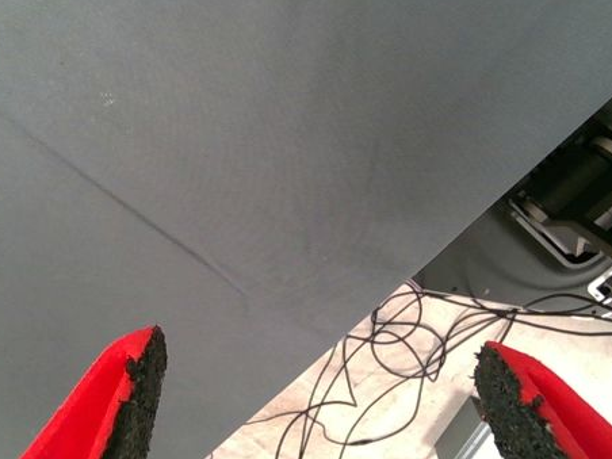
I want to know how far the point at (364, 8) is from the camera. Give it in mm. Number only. 243
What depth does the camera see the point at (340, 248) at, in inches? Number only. 11.6
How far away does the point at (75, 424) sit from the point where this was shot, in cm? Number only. 6.9
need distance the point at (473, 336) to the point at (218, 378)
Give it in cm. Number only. 123.9
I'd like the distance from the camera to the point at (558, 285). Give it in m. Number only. 0.975
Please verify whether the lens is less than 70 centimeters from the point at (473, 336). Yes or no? no
